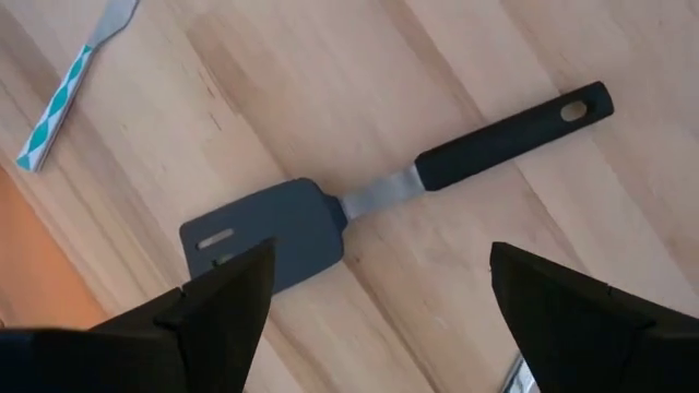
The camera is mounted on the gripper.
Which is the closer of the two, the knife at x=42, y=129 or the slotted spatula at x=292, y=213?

the slotted spatula

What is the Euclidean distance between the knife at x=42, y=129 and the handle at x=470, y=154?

33.5cm

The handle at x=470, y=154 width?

2.4cm

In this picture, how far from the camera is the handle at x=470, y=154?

22.4cm

